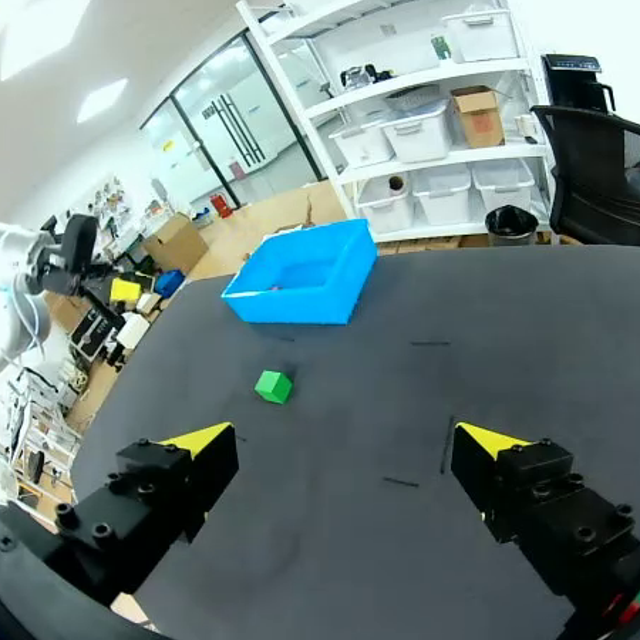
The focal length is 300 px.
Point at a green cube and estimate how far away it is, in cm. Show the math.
Pixel: (273, 384)
Edge pixels: (259, 379), (291, 395)
Size in pixels = √((291 - 259)² + (395 - 379)²) = 36 px
Actual size ≈ 4.5 cm
Depth = focal length × actual size / size in pixels = 300 × 4.5 / 36 = 37.5 cm
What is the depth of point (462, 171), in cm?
138.0
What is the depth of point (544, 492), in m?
0.060
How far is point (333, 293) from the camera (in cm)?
38.4
